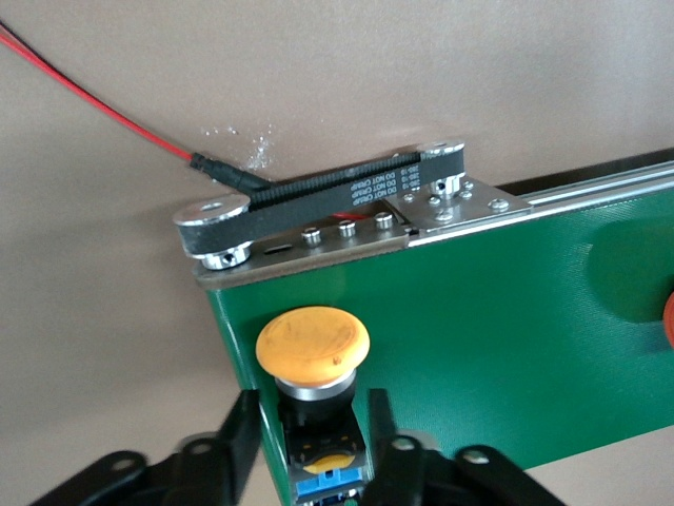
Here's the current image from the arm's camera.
1. Determine how far the end effector tips are from the yellow-capped button @ x=313, y=345. (Unit: cm) Don't use digits.
four centimetres
